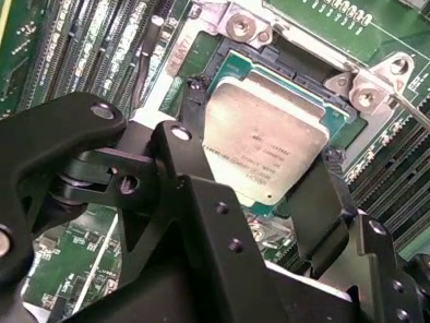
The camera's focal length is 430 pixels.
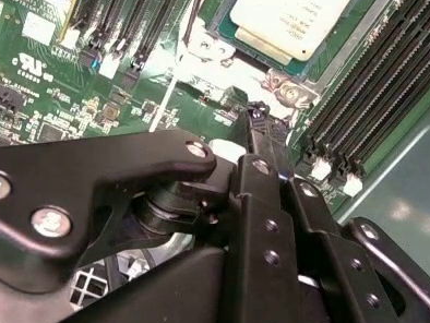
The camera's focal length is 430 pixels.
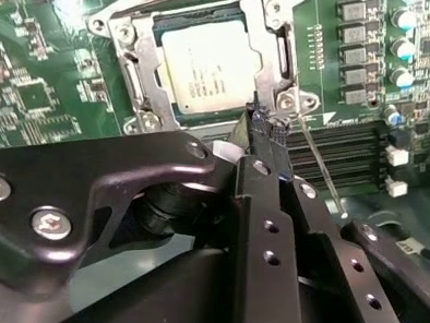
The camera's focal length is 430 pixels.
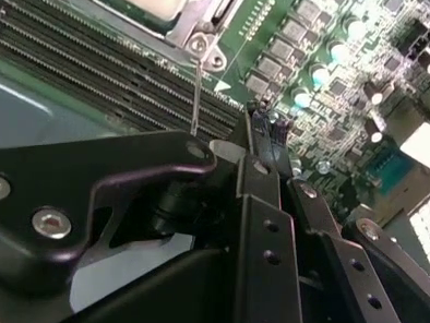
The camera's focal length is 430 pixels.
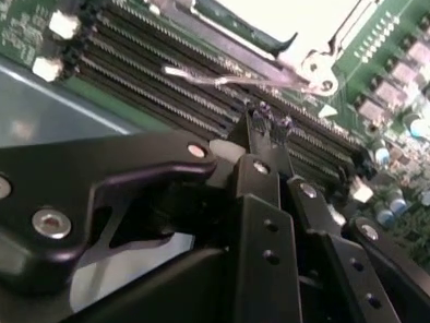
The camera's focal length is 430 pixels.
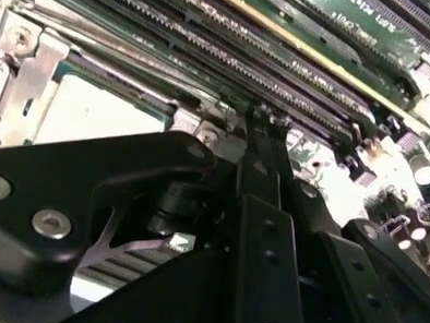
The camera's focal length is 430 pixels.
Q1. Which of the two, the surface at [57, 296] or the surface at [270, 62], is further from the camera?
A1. the surface at [270, 62]

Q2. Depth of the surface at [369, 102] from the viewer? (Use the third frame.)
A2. roughly 21.8 cm

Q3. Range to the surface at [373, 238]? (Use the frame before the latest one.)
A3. roughly 11.7 cm

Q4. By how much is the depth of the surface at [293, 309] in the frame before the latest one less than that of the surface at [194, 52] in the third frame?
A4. 12.7 cm

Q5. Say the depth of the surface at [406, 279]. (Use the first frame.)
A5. roughly 10.0 cm

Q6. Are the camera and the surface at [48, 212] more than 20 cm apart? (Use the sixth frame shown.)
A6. no

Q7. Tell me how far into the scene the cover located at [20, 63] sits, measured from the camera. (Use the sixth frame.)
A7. roughly 14.2 cm

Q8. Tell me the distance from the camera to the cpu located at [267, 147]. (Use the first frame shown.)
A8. roughly 14.5 cm

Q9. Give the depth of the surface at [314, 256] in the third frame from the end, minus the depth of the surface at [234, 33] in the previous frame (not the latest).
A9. -7.4 cm

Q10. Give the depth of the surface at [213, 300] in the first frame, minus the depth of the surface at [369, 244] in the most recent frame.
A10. -4.5 cm

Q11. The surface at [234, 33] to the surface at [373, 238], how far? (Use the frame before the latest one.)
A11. roughly 10.1 cm

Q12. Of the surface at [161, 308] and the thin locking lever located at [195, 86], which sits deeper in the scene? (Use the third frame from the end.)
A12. the thin locking lever located at [195, 86]

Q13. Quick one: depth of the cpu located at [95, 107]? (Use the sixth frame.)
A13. roughly 15.0 cm

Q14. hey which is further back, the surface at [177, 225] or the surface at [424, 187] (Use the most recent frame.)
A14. the surface at [424, 187]

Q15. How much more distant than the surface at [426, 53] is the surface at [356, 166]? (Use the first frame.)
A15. roughly 2.5 cm

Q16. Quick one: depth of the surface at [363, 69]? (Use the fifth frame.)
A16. roughly 18.5 cm

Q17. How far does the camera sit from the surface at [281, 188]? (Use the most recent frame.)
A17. roughly 12.7 cm

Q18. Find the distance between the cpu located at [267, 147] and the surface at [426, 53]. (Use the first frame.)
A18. roughly 5.8 cm

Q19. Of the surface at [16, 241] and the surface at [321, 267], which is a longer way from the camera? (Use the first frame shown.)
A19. the surface at [321, 267]

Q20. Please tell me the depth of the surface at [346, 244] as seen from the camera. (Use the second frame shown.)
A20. roughly 10.4 cm

